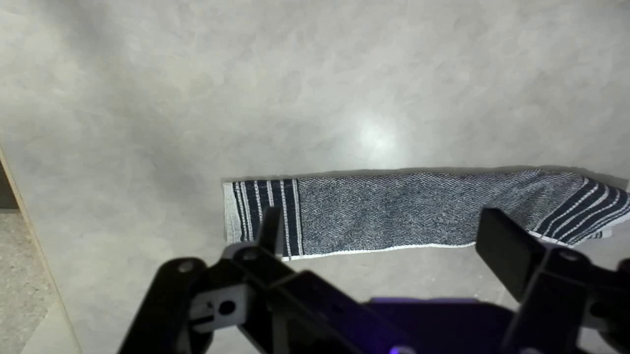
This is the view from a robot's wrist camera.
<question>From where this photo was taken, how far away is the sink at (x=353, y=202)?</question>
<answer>sink not visible</answer>
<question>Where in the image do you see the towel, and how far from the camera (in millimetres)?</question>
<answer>(x=389, y=211), 576 mm</answer>
